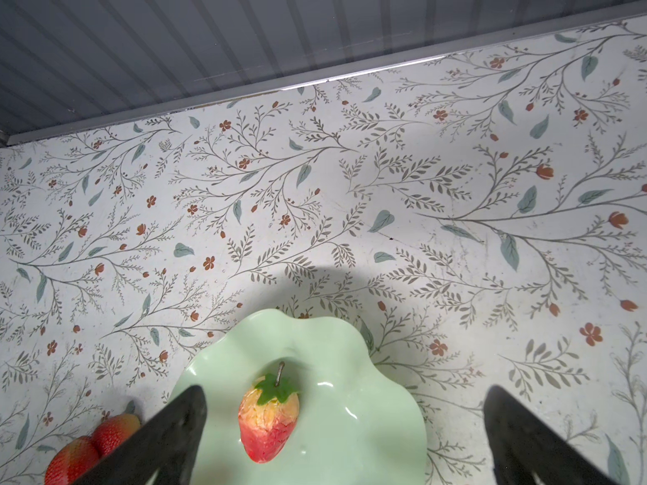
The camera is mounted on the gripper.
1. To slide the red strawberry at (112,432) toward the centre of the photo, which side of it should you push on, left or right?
left
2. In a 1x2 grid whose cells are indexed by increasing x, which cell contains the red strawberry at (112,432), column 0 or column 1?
column 0
